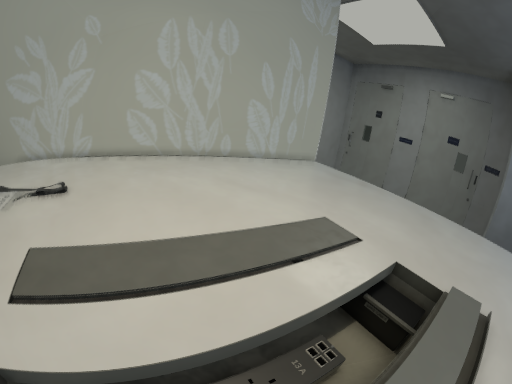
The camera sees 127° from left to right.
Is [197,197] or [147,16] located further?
[147,16]

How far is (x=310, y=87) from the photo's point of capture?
1042 mm

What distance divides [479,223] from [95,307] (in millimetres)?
4031

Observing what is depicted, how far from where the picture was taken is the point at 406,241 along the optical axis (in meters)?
0.43

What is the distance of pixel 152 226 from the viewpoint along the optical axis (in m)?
0.35

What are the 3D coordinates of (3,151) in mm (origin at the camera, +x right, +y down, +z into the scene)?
(-908, -146, 457)

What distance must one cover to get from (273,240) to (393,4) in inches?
103.36

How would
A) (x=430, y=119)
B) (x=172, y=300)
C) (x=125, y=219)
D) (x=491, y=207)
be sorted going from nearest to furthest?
(x=172, y=300), (x=125, y=219), (x=491, y=207), (x=430, y=119)

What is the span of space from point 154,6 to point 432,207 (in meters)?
4.08

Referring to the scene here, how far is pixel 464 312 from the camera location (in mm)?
191

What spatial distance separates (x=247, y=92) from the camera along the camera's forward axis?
895mm

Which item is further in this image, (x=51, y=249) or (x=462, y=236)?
(x=462, y=236)

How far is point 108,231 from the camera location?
0.998 ft

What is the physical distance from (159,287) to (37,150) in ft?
2.54

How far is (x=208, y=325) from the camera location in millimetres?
195

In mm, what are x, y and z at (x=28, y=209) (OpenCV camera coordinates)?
(-435, 33, 286)

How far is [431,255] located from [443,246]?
0.10 m

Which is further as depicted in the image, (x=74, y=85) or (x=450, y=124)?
(x=450, y=124)

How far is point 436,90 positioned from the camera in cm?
266.2

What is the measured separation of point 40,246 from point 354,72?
514.0 cm

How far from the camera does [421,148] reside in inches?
120.50

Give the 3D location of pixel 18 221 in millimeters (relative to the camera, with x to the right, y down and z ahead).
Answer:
(-413, 51, 245)

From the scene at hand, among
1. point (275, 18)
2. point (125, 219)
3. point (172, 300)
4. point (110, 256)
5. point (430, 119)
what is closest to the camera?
point (172, 300)
